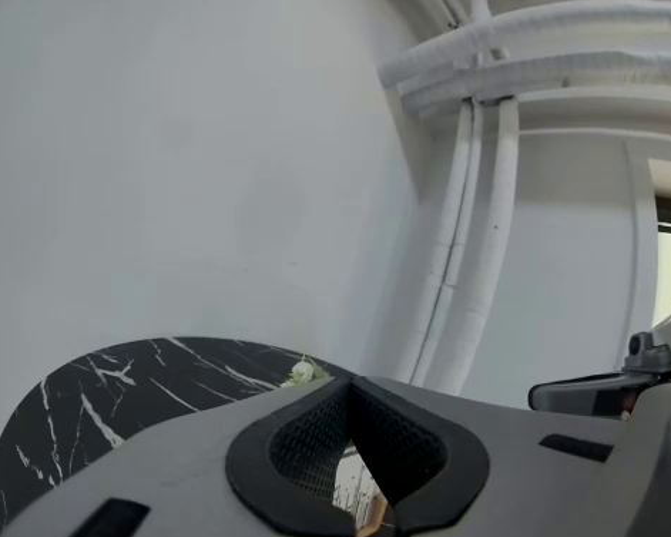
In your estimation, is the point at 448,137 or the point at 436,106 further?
the point at 448,137

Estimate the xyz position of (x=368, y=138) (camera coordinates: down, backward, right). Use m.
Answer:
(-0.573, -0.861, 0.141)

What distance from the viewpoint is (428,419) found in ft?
0.21

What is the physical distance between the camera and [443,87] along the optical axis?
78.2 centimetres

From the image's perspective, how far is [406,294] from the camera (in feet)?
3.25

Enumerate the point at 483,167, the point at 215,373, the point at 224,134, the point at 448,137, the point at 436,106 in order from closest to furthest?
the point at 215,373 → the point at 224,134 → the point at 483,167 → the point at 436,106 → the point at 448,137

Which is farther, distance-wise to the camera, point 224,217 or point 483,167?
point 483,167

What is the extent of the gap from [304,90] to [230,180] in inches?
17.26

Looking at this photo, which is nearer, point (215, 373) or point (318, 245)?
point (215, 373)

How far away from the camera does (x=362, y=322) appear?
3.247 feet

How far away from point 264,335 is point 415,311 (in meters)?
0.56

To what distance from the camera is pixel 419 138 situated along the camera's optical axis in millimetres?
1085

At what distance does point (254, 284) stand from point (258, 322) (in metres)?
0.13

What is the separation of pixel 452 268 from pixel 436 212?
1.395ft

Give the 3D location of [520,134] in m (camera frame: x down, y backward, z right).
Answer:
(-0.668, -0.755, 0.904)

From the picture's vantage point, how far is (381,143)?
0.91 meters

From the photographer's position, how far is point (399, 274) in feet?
3.46

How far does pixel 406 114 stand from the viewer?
3.256 ft

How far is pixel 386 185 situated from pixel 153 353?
1.06 m

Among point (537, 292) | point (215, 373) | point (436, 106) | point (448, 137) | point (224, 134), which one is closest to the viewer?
point (215, 373)

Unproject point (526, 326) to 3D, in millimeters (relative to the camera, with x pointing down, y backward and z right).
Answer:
(218, -629, 715)

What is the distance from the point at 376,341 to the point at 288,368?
562 mm

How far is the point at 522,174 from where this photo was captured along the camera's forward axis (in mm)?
739
